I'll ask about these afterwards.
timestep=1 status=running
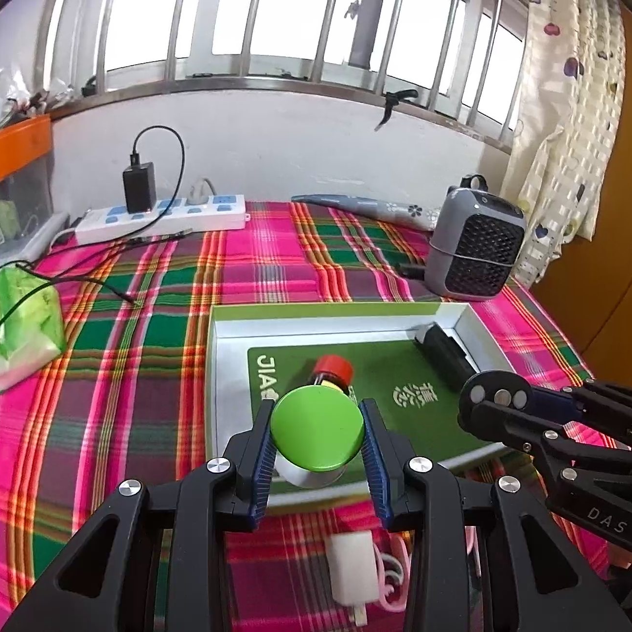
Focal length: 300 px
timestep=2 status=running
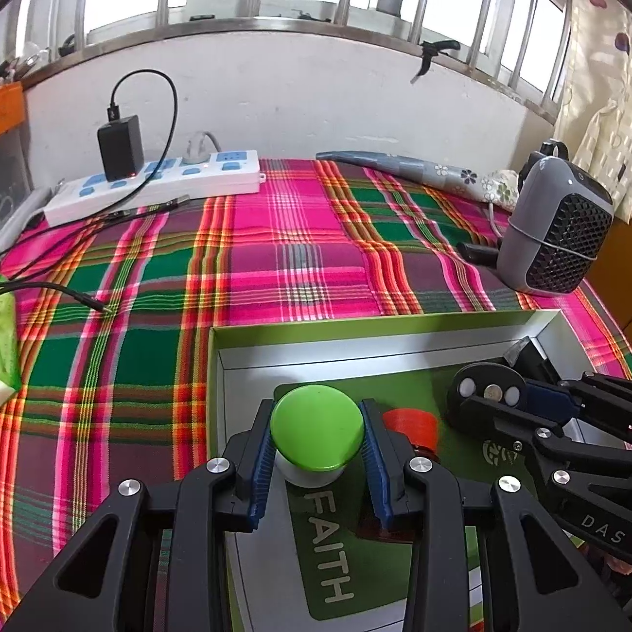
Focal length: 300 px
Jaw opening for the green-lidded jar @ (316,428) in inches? 1.3 in.
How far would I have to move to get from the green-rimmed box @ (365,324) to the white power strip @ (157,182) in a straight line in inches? 9.8 in.
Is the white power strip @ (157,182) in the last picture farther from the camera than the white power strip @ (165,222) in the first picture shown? No.
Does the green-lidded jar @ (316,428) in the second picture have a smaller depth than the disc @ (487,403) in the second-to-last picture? Yes.
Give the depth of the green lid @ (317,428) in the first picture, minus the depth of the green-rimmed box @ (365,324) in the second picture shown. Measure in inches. -1.6 in.
